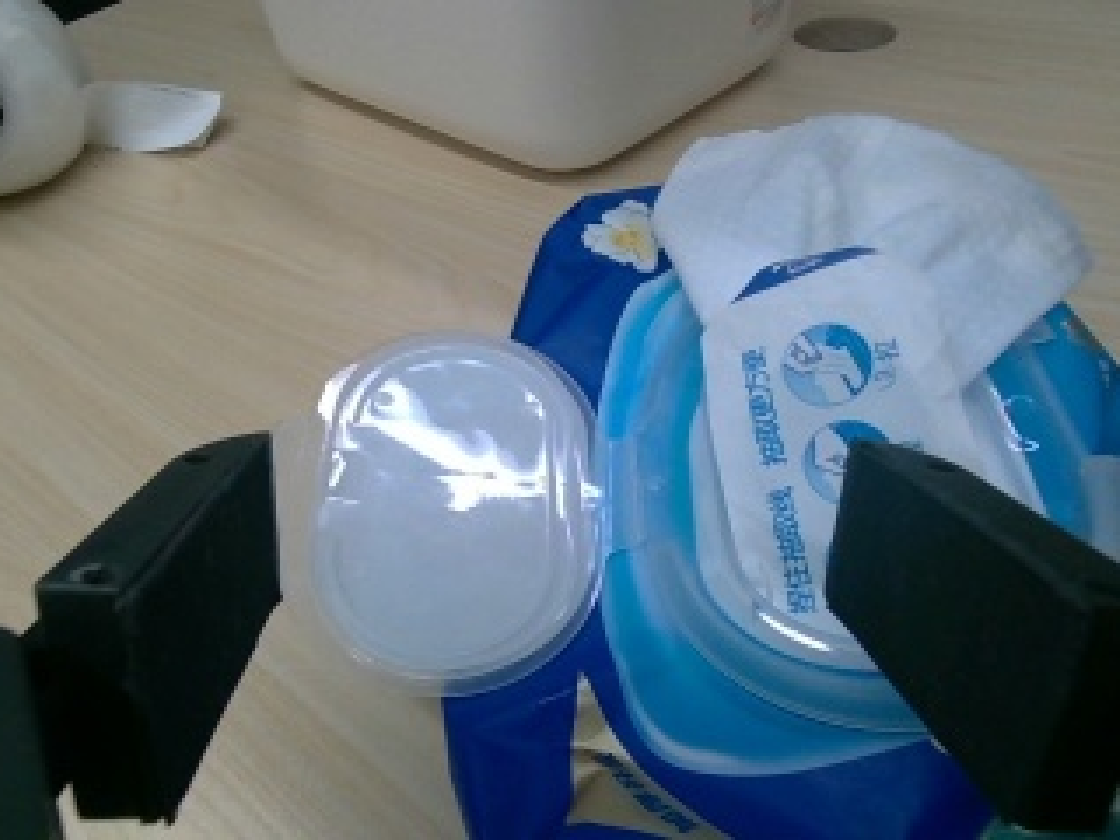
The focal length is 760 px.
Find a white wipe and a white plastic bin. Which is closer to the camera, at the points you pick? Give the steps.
White wipe: at (873, 211), depth ≈ 16.1 cm
White plastic bin: at (526, 71), depth ≈ 29.0 cm
Comparison: 16.1 < 29.0
Closer to the camera: white wipe
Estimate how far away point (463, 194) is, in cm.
32.7
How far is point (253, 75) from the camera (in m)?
0.462
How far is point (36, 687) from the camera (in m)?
0.065
